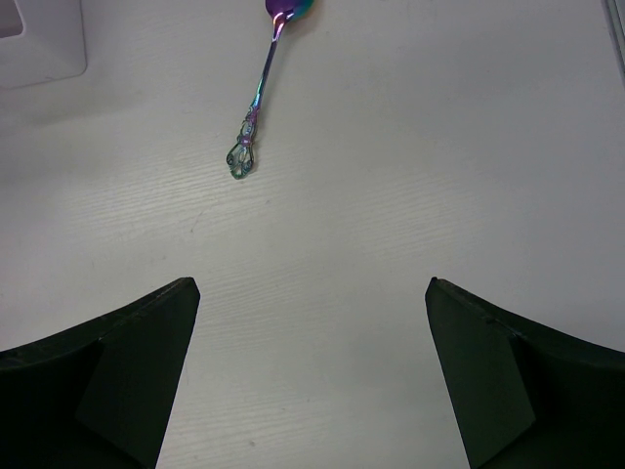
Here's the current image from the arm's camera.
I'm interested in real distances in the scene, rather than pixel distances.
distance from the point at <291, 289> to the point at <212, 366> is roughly 0.099m
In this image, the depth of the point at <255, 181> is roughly 0.342m.
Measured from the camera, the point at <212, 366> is 0.341m away.
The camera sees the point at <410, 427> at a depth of 0.320m.
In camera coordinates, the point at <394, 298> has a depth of 0.325m.
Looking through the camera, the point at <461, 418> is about 0.114m away.
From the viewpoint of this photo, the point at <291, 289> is 0.335m away.
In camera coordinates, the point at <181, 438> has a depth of 0.342m.
